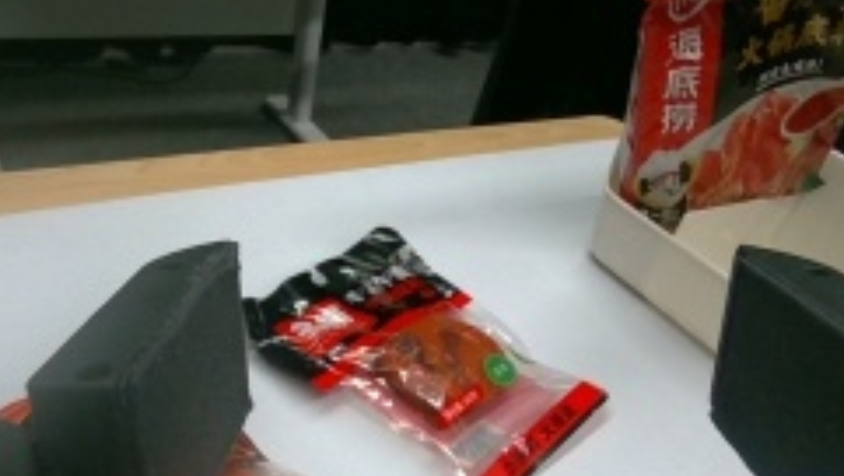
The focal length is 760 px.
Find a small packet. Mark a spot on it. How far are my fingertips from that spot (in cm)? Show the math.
Where the fingertips would meet: at (470, 296), depth ~ 10.8 cm
Small packet: at (369, 323), depth ~ 36.7 cm
Forward = object depth - fingertip depth = 36.7 - 10.8 = 25.9 cm
Right of the fingertips ~ -3.7 cm
Down from the fingertips ~ 0.2 cm
Total distance = sqrt(forward**2 + right**2 + down**2) = sqrt(25.9**2 + (-3.7)**2 + 0.2**2) = 26.2 cm
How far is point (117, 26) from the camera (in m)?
1.63
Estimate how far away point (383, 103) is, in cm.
224.6
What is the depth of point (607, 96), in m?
1.50
